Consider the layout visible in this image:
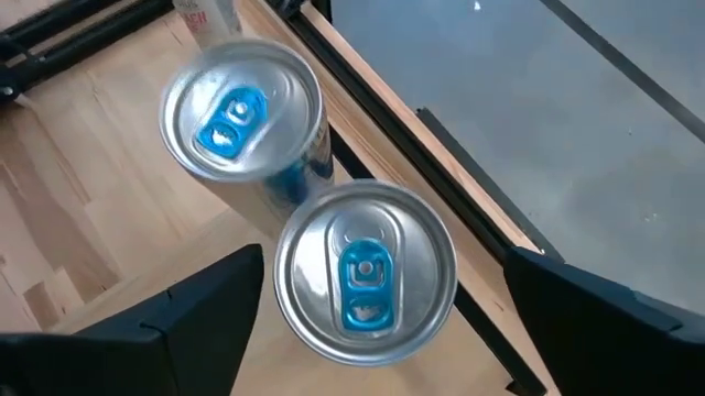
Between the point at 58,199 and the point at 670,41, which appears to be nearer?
the point at 58,199

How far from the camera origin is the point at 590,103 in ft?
4.66

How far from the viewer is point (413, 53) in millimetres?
1474

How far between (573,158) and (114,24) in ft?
4.73

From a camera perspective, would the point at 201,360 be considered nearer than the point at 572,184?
Yes

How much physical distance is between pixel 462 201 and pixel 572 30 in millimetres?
1579

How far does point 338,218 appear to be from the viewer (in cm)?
10.4

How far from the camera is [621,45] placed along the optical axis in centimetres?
151.1

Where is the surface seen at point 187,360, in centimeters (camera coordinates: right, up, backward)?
(-3.2, -3.0, -6.6)

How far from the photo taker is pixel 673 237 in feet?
4.15

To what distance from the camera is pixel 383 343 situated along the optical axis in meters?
0.10

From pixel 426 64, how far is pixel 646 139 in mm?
907

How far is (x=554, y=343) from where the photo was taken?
84 mm

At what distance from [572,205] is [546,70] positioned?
0.58 meters

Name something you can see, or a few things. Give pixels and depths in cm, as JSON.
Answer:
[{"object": "upright can", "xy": [366, 271], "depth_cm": 10.0}]

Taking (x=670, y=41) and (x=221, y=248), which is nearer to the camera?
(x=221, y=248)

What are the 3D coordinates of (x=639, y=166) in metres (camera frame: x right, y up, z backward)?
(1.069, 0.118, -1.344)

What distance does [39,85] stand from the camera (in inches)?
16.88
